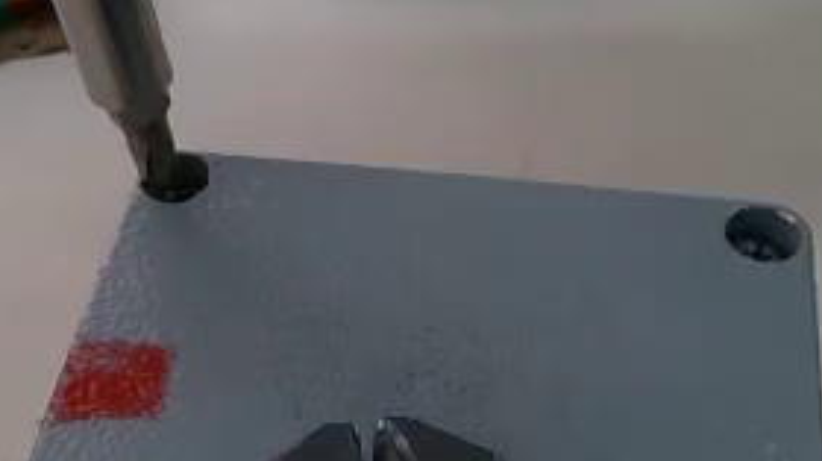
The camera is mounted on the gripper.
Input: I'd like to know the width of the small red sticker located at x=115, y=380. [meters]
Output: 0.011m
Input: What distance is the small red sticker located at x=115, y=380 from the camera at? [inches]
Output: 4.4in
